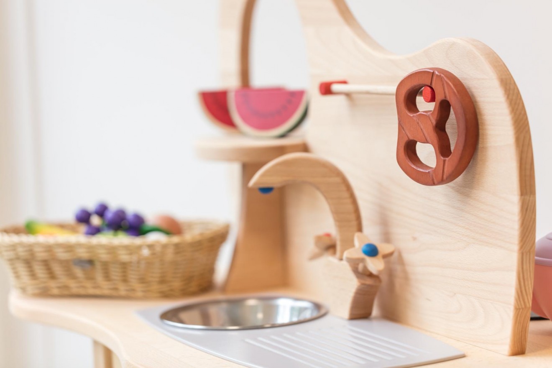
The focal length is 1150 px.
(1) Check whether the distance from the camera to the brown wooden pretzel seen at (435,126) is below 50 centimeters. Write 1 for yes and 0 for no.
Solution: 0
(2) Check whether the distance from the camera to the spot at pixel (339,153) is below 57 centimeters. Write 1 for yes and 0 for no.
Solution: 0
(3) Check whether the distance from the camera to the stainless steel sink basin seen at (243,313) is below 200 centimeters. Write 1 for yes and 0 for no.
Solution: 1
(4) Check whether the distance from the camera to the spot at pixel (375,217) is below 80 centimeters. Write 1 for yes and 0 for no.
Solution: 0
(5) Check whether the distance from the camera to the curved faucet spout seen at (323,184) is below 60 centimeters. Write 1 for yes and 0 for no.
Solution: 0
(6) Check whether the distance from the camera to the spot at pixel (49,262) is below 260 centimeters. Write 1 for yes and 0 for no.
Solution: 1
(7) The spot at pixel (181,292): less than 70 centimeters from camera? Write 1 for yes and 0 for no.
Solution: 0
